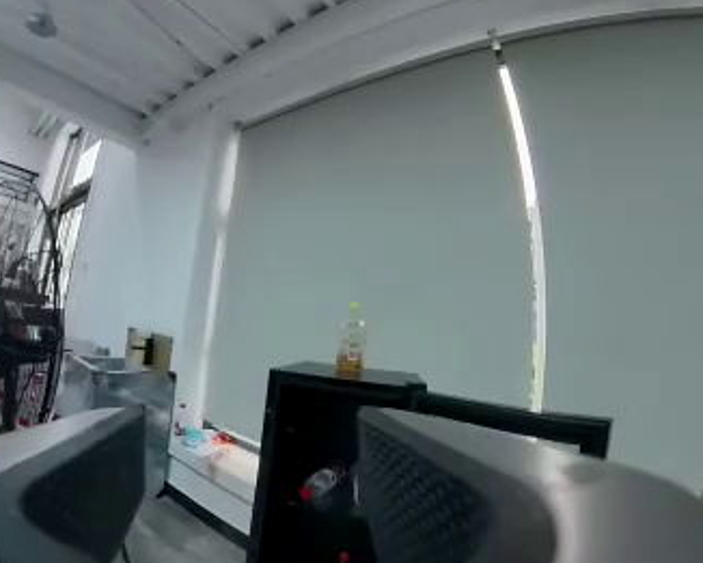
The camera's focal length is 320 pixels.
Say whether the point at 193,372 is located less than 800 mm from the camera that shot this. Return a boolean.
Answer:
false
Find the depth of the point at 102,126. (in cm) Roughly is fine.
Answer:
219 cm
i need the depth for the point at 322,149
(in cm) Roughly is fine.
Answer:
190 cm
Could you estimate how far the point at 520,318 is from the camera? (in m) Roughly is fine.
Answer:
1.33 m
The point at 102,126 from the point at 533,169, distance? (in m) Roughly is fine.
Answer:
3.30 m
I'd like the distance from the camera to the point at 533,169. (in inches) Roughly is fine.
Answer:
54 in
